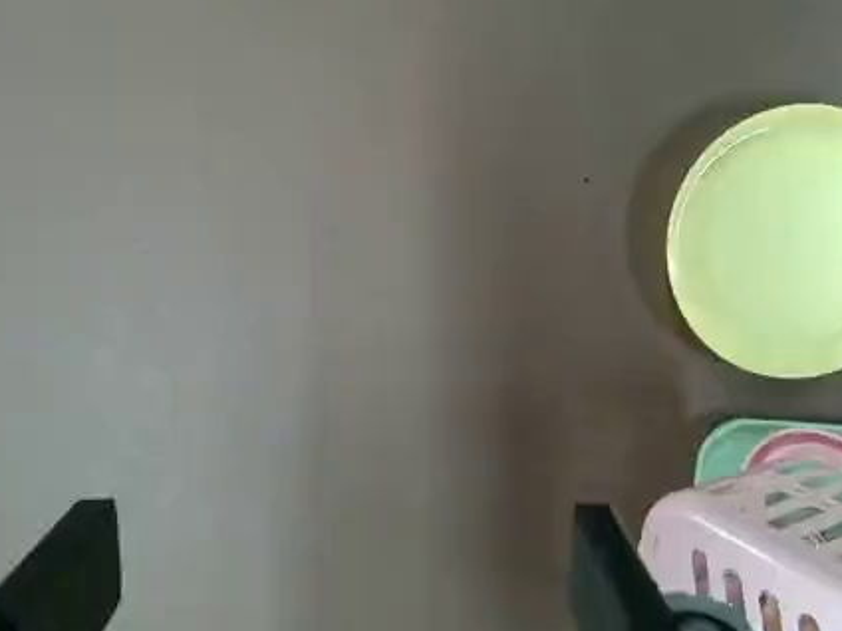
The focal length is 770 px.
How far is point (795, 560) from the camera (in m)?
0.292
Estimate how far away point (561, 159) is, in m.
0.520
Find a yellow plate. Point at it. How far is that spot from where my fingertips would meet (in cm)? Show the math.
Where the fingertips would meet: at (349, 514), depth ~ 15.6 cm
Yellow plate: at (799, 245), depth ~ 52.8 cm
Forward = object depth - fingertip depth = 52.8 - 15.6 = 37.2 cm
Right of the fingertips ~ 29.0 cm
Down from the fingertips ~ -6.4 cm
Straight-line distance = sqrt(forward**2 + right**2 + down**2) = sqrt(37.2**2 + 29.0**2 + (-6.4)**2) = 47.6 cm
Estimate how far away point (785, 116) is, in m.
0.509
